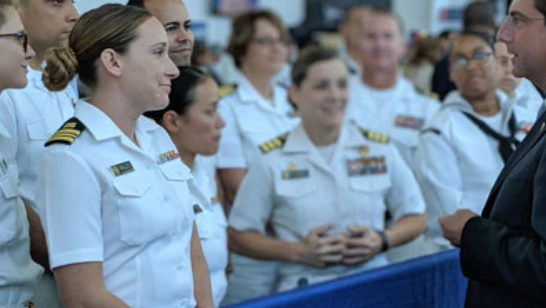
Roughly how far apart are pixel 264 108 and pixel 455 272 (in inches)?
70.2

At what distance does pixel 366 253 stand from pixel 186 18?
3.43 ft

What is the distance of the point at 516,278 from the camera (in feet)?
5.91

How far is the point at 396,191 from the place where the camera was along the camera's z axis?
316 centimetres

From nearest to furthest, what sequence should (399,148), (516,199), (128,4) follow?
1. (516,199)
2. (128,4)
3. (399,148)

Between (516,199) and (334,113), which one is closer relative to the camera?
(516,199)

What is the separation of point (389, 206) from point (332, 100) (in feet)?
1.49

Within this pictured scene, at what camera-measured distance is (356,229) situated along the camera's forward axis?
9.72 ft

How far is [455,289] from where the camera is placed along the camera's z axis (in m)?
2.47

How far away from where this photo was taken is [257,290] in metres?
3.16

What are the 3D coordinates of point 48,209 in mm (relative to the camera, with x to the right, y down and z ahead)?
(-485, 120, 1844)

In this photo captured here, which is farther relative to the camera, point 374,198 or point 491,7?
point 491,7

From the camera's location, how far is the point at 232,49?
423 cm

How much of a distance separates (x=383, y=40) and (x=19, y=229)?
2634mm

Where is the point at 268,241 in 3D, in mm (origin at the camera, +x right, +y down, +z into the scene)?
(-17, 303, 3003)

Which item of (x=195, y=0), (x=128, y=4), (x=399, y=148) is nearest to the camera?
(x=128, y=4)

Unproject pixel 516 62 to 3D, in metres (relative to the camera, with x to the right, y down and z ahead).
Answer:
(0.57, -0.21, 2.03)

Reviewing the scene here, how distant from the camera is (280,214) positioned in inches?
121

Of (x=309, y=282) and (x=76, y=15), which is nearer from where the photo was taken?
(x=76, y=15)

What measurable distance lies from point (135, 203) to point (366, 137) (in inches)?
57.3

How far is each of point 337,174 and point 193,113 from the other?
649 millimetres

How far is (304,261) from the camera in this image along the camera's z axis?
116 inches

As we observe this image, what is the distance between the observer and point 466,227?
1.94 metres
